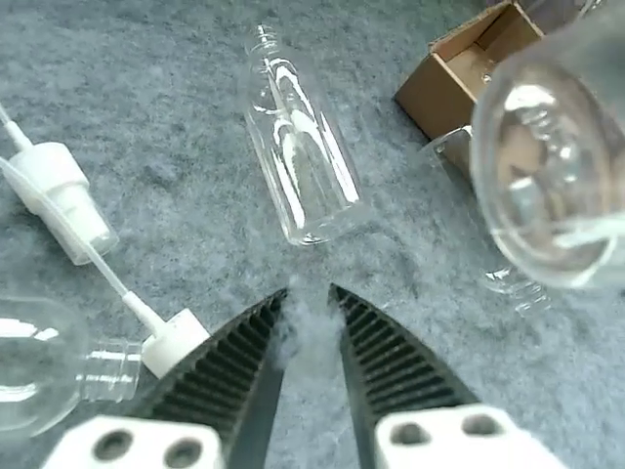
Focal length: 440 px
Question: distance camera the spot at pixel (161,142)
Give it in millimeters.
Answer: 203

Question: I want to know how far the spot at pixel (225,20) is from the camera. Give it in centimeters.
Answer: 25.6

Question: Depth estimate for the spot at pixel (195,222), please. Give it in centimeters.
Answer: 19.4

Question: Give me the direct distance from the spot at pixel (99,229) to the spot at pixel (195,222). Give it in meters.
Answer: 0.044

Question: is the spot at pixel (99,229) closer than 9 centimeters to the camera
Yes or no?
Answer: No

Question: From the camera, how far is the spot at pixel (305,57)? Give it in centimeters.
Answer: 27.6

